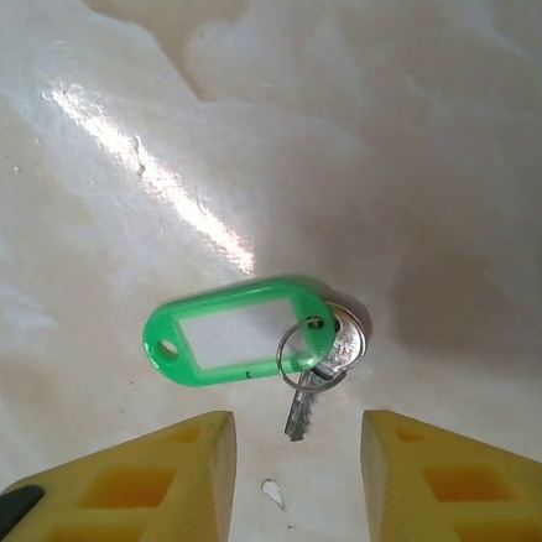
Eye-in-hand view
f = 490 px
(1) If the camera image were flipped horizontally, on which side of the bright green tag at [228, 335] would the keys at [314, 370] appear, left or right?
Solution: left
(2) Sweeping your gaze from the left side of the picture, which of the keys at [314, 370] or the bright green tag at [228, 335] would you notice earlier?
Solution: the bright green tag
